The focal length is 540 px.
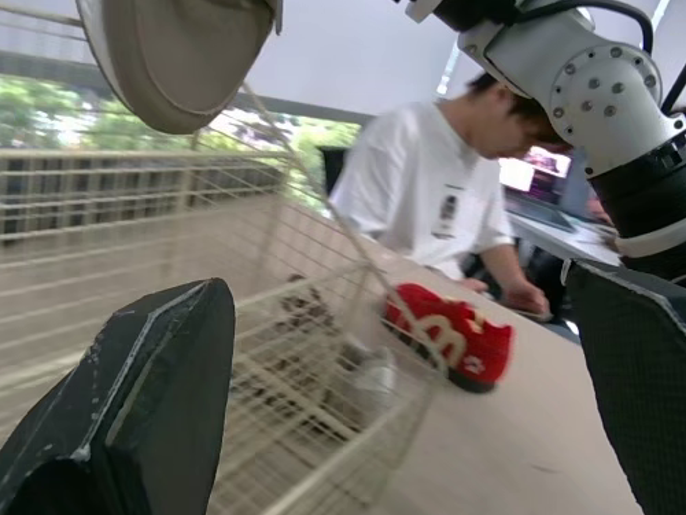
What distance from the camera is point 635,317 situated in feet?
0.248

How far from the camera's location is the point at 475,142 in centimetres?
110.8

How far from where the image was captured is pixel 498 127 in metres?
1.069

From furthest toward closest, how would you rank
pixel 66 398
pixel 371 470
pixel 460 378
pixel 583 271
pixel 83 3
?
pixel 460 378, pixel 371 470, pixel 83 3, pixel 583 271, pixel 66 398

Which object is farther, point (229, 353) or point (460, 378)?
point (460, 378)

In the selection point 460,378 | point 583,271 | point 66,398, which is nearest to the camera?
point 66,398

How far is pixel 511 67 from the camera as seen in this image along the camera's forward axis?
289mm

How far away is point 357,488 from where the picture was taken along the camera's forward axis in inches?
13.34

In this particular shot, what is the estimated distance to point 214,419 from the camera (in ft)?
0.284

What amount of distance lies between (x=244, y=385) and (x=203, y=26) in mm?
243

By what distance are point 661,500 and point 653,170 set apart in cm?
23.5

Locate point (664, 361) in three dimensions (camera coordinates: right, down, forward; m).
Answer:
(0.042, 0.014, 0.070)

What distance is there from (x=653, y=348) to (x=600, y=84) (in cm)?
23.1

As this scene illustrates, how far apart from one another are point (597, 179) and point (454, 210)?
2.963 feet

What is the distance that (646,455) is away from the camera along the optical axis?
76 mm

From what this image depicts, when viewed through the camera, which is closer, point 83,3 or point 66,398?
point 66,398

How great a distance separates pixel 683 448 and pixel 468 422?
40.3cm

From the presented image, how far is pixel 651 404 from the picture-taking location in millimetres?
75

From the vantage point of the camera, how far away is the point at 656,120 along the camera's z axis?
0.261m

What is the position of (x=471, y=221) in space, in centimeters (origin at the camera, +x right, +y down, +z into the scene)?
(29.3, -8.2, 123.6)

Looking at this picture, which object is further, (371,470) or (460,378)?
(460,378)

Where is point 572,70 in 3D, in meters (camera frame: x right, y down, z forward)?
(0.116, -0.095, 0.272)

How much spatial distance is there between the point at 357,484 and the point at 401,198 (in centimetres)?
80.8
